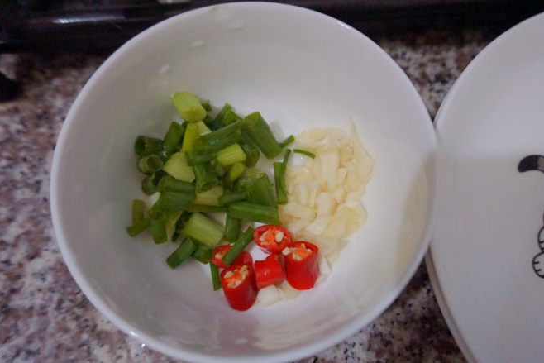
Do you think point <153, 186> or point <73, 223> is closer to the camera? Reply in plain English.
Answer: Closer: point <73, 223>
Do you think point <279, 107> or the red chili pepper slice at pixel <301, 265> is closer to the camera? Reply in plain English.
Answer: Closer: the red chili pepper slice at pixel <301, 265>
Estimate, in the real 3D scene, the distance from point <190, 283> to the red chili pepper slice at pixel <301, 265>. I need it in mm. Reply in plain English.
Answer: Around 35 millimeters, point to point.
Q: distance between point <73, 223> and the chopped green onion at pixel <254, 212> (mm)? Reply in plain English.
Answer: I'd say 48 millimeters.
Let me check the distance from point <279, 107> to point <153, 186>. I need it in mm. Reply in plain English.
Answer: I get 48 millimeters.
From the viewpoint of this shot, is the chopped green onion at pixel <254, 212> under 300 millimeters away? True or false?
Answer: true
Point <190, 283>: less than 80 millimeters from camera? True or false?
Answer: false
